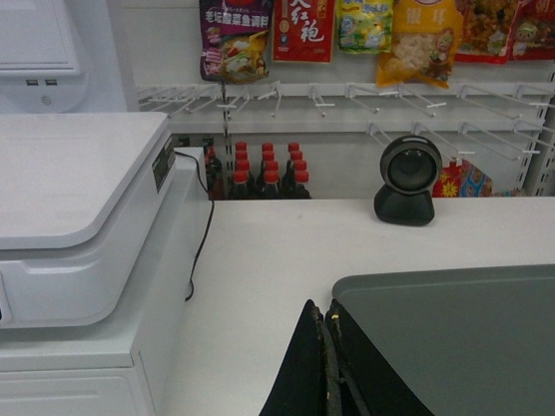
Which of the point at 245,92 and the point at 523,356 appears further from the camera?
the point at 245,92

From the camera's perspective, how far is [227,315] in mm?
458

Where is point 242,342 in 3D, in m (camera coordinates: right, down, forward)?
(-0.037, 0.143, 0.422)

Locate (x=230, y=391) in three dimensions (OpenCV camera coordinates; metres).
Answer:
(-0.044, 0.171, 0.367)

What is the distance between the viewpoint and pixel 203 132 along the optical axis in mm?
1095

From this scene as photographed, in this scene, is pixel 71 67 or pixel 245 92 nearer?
pixel 71 67

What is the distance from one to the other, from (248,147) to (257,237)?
552 mm

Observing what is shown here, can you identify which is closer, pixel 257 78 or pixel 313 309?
pixel 313 309

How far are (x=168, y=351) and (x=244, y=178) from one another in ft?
1.826

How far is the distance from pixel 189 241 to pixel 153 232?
9.5 cm

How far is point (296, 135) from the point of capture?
44.02 inches

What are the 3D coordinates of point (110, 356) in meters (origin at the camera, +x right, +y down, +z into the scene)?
(-0.114, 0.102, 0.273)

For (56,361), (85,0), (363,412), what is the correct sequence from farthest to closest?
1. (85,0)
2. (56,361)
3. (363,412)

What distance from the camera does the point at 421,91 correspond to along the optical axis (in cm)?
106.1

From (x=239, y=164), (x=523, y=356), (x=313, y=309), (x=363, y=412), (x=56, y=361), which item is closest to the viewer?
(x=363, y=412)

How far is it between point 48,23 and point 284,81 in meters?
0.640

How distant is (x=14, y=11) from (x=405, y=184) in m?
0.557

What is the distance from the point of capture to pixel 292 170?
3.083 ft

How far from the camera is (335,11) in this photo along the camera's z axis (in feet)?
3.118

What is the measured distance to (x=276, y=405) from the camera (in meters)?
0.066

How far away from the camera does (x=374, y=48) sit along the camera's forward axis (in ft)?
3.209

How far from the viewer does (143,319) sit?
30.3 centimetres

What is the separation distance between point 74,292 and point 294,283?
0.977 feet
